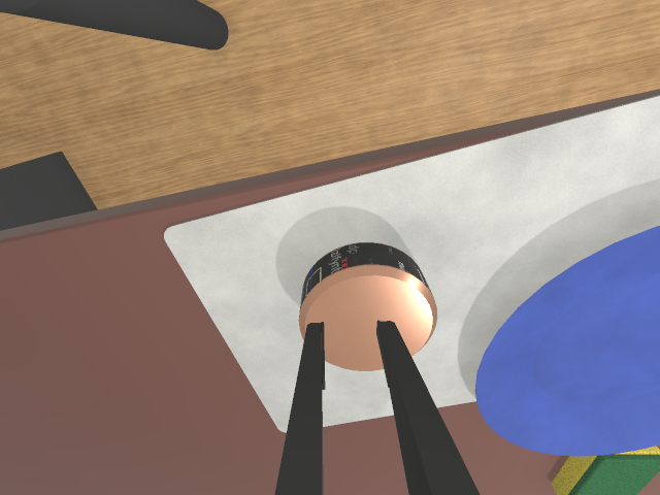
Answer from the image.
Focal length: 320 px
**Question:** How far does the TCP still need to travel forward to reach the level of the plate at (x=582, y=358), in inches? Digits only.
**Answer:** 3.0

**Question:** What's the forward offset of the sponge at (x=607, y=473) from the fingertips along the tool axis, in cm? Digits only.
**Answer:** 5.4

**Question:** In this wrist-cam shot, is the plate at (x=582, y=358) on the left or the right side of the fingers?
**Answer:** right

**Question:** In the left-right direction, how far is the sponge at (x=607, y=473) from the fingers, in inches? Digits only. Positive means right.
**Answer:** 10.0

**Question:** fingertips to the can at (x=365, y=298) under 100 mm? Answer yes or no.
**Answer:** yes

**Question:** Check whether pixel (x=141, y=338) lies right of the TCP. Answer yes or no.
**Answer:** no

